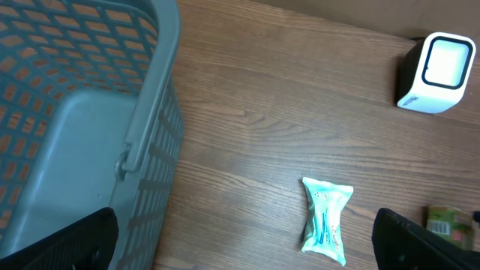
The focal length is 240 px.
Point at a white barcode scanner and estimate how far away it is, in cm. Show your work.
Location: (436, 67)
Endpoints: (425, 112), (444, 33)
Size in the image = sqrt((444 - 425)^2 + (112 - 33)^2) = 81 px
Physical size: about 14.0 cm
Distance = focal length * physical size / size in the image = 240 * 14.0 / 81 = 41.5 cm
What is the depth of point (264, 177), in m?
0.446
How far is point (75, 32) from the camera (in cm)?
30.5
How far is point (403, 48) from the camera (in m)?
0.518
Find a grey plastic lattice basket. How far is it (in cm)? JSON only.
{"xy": [92, 122], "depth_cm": 45.5}
